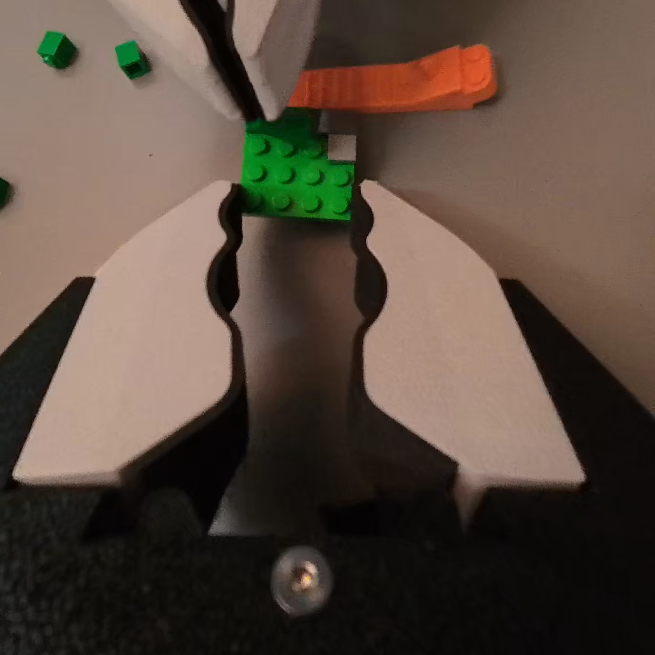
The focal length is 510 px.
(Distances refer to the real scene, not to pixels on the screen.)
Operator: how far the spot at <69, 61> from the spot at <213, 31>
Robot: ~10.8 centimeters.
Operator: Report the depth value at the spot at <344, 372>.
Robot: ~14.7 centimeters.
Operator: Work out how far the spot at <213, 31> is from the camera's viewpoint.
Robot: ~10.2 centimeters.
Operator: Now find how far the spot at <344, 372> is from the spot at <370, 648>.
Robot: ~9.6 centimeters.
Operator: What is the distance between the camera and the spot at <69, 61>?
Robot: ~17.2 centimeters.
